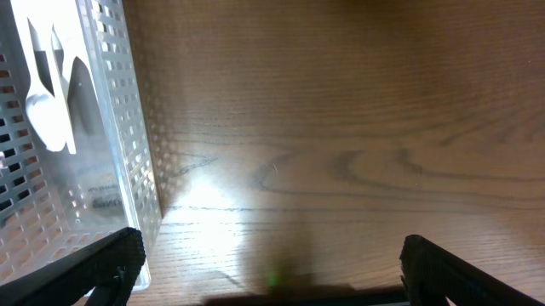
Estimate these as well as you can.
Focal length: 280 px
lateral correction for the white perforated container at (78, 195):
left by 0.206 m
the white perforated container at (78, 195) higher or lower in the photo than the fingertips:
higher
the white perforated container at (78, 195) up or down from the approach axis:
down
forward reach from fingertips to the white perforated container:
0.174 m
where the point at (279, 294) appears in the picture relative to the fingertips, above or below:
below
